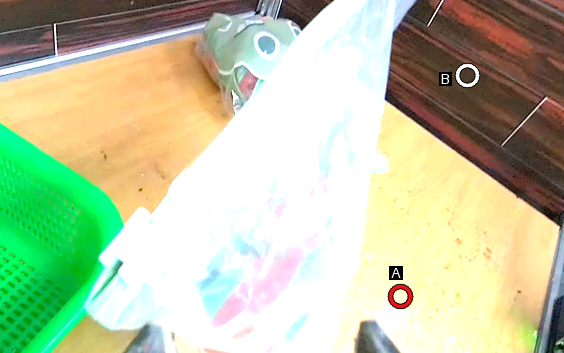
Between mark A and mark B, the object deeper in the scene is mark B.
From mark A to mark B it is 43 cm.
